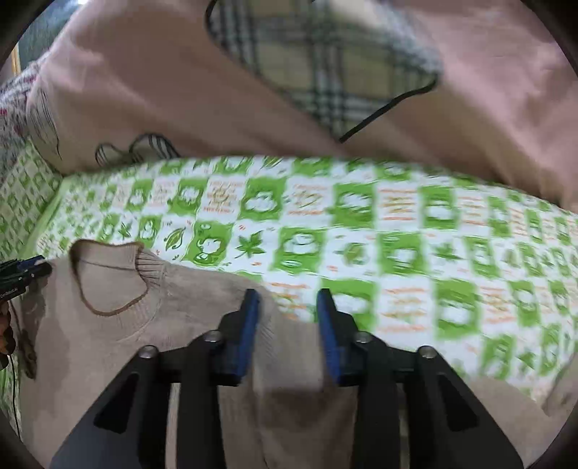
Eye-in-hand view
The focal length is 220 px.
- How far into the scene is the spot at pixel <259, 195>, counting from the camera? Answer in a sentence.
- The camera is 0.172 m from the spot at pixel <259, 195>.
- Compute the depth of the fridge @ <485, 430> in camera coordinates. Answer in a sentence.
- I can't find the fridge in this picture.
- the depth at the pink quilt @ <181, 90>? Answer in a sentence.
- It's 0.161 m away.
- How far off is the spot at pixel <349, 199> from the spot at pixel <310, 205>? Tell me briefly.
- Just about 0.029 m.
